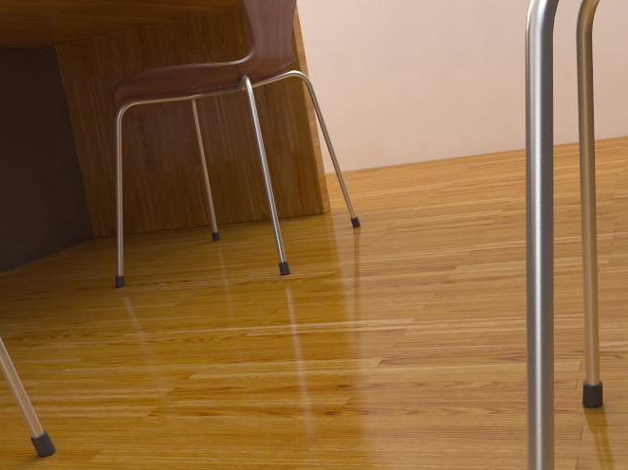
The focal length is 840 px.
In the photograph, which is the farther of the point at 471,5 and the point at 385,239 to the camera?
the point at 471,5

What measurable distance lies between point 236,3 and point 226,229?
573mm

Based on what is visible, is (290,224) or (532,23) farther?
(290,224)

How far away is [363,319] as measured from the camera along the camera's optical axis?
3.78 ft

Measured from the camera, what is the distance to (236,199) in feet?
7.38

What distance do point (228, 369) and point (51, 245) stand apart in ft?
4.53

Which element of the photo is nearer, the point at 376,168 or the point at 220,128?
the point at 220,128

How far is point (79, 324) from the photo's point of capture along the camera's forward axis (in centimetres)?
141

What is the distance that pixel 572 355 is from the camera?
891 mm

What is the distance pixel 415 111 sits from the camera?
9.81 feet

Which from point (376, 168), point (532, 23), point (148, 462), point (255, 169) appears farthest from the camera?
point (376, 168)

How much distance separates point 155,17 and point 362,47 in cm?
112

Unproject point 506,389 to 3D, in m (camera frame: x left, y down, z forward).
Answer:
(-0.19, 0.15, 0.83)

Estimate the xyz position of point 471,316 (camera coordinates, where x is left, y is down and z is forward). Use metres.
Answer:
(-0.20, 0.10, 1.09)

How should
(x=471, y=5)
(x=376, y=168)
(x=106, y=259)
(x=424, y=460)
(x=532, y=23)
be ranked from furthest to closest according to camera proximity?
(x=376, y=168) > (x=471, y=5) > (x=106, y=259) > (x=424, y=460) > (x=532, y=23)

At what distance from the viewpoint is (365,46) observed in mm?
3005

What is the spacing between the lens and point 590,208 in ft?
2.27

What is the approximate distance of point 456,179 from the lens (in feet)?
7.86

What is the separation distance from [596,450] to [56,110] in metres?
1.98

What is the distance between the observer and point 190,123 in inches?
88.6

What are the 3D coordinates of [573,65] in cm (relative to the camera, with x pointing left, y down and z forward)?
(-86, -56, 276)

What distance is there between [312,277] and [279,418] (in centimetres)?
62

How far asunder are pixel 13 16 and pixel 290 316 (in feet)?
2.91
